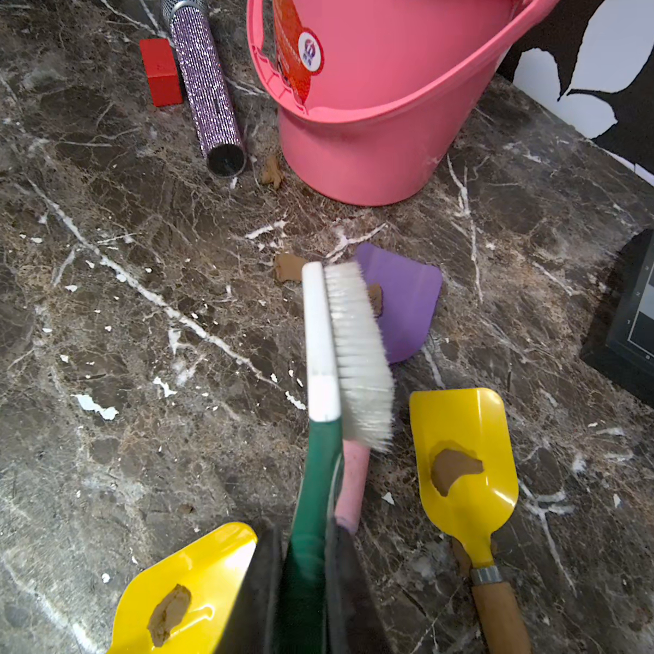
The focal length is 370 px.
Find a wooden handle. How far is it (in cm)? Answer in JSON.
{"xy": [506, 634], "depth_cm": 19.6}
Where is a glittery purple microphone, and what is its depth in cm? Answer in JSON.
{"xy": [204, 62], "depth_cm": 35.0}
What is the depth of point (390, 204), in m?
0.351
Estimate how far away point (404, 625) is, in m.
0.214
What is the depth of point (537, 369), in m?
0.294
